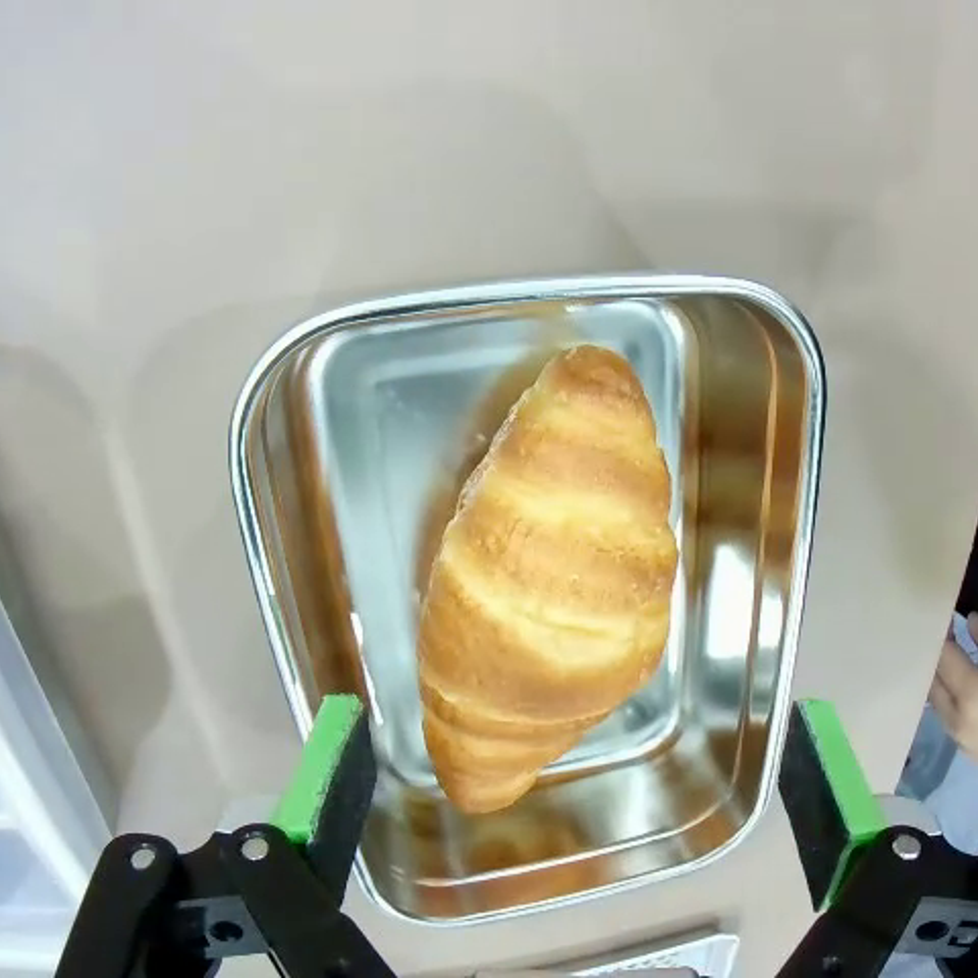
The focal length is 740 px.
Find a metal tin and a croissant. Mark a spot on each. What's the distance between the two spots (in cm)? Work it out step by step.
Metal tin: pixel (752, 614), depth ≈ 20.1 cm
Croissant: pixel (549, 573), depth ≈ 17.2 cm
Offset in the image plane ≈ 5.7 cm
Depth offset = 20.1 - 17.2 = 2.9 cm
Straight-line distance = sqrt(offset in the image plane^2 + depth offset^2) = sqrt(5.7^2 + 2.9^2) = 6.4 cm
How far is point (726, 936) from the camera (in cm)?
33.1
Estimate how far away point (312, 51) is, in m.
0.148
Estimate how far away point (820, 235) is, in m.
0.203
